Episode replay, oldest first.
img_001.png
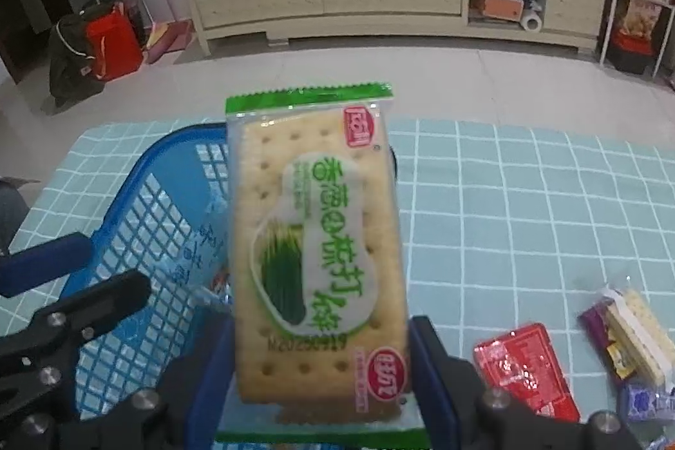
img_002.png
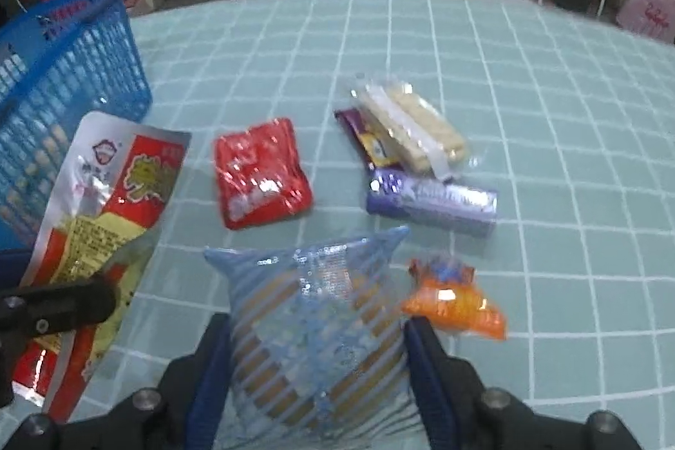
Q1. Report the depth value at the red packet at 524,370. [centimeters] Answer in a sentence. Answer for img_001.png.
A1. The distance between the lens and the red packet at 524,370 is 22.6 centimetres.

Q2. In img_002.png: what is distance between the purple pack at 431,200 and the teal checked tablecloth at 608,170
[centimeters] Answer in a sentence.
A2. The teal checked tablecloth at 608,170 lies at a distance from the purple pack at 431,200 of about 15.1 centimetres.

